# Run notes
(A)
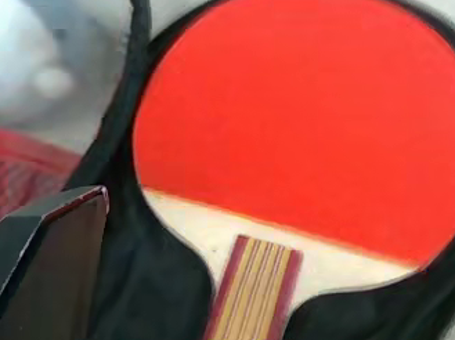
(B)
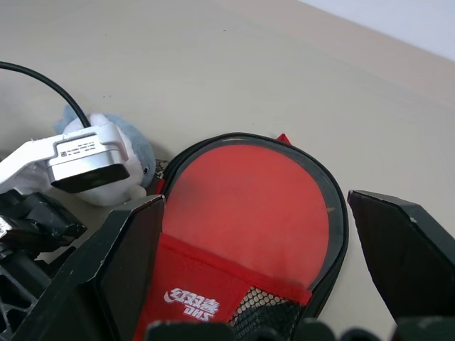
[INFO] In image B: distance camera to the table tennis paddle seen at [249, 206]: 0.256 m.
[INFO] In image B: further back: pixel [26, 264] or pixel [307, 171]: Pixel [307, 171].
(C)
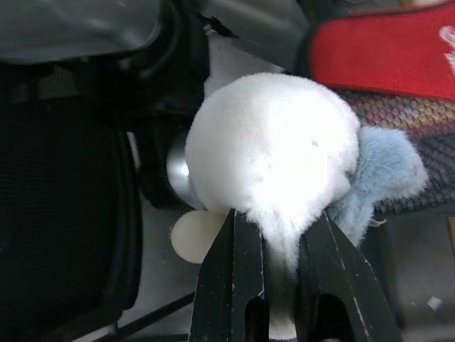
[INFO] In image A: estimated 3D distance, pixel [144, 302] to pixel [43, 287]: 0.139 m.
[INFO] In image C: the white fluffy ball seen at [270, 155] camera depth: 0.077 m.
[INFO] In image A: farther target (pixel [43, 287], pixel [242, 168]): Pixel [242, 168].
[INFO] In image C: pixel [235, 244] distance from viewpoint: 0.072 m.
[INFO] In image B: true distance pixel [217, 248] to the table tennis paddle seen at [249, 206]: 0.050 m.
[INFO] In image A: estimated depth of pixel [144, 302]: 0.206 m.
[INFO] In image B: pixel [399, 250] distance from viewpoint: 0.073 m.
